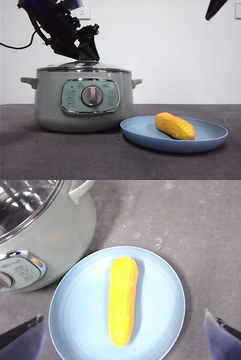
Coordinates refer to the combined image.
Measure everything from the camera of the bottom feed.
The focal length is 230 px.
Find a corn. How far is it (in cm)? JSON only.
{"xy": [123, 301], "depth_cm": 31.1}
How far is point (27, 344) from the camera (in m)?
0.091
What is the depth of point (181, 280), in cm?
34.8
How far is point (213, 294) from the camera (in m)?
0.328
